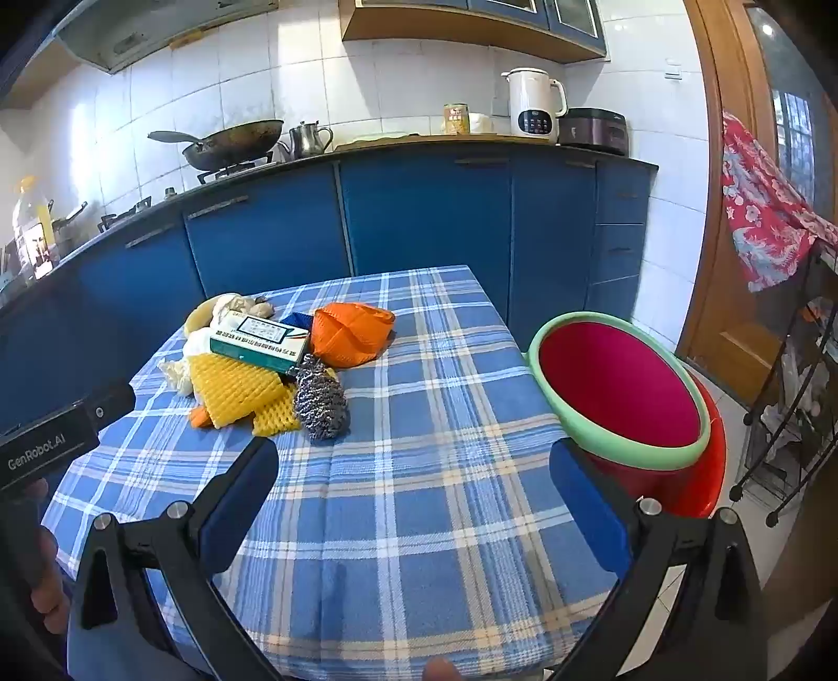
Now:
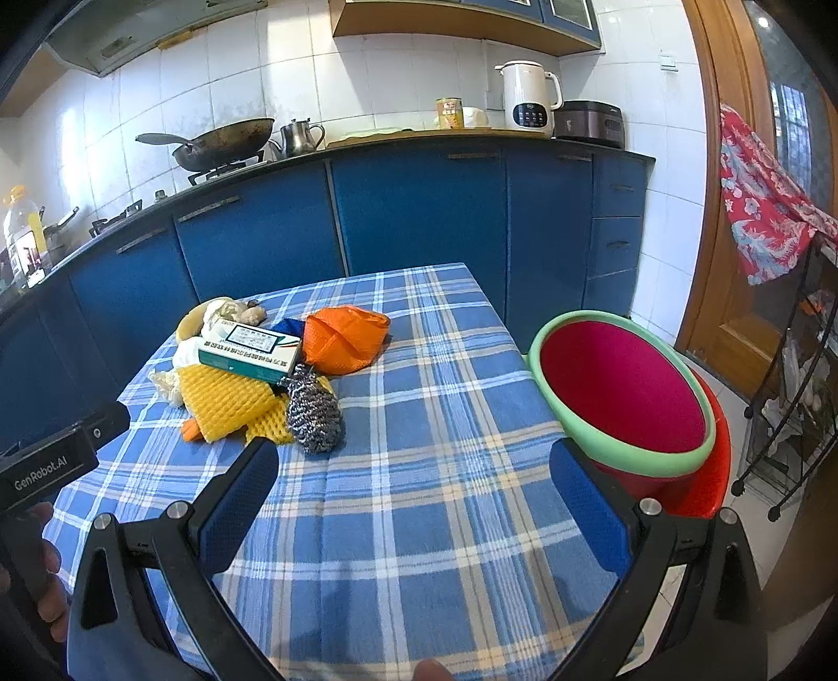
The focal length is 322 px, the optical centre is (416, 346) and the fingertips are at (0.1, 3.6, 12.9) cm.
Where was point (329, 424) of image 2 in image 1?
[335, 410]
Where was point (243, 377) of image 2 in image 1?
[253, 366]
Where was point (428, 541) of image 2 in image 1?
[428, 523]
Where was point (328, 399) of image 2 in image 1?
[334, 387]
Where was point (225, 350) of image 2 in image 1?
[236, 339]
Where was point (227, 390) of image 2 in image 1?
[237, 378]
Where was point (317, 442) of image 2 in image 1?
[323, 428]
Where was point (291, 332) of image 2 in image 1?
[300, 325]
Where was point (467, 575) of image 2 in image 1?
[465, 556]
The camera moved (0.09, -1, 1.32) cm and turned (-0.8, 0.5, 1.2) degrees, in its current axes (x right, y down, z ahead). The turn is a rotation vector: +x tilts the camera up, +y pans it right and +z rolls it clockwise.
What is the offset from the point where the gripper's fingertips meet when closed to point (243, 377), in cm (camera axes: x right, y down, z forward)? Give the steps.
Match in image 1: (253, 366)
Lens distortion: too large to triangulate
Depth ≈ 25.9 cm
Right of the camera ≈ -15.6 cm
Down from the camera ≈ 2.8 cm
From the fingertips = (right, down, depth) − fingertips = (-15.6, 2.8, 25.9) − (0.1, 3.6, 12.9) = (-15.7, -0.8, 13.0) cm
Between the fingers? no
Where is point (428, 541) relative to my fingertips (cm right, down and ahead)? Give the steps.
Match in image 1: (428, 523)
Lens distortion: too large to triangulate
Depth ≈ 17.0 cm
Right of the camera ≈ 0.7 cm
Down from the camera ≈ 11.9 cm
From the fingertips = (right, down, depth) − fingertips = (0.7, 11.9, 17.0) − (0.1, 3.6, 12.9) = (0.6, 8.3, 4.1) cm
Between the fingers? no
